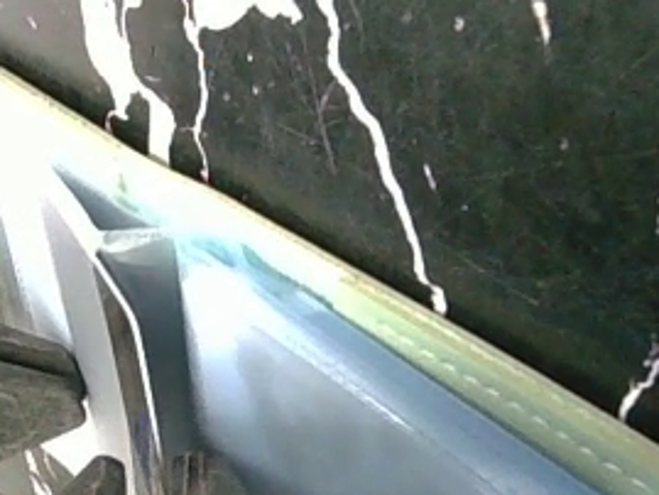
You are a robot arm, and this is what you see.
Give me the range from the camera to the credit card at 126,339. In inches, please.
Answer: approximately 5.7 inches
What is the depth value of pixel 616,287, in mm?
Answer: approximately 95 millimeters
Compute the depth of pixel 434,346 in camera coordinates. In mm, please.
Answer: approximately 112 millimeters
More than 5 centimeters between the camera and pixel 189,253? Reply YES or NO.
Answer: YES
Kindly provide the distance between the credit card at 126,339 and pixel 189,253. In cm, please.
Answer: approximately 2.0 centimeters
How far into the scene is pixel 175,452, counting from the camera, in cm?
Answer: approximately 14.8 centimeters
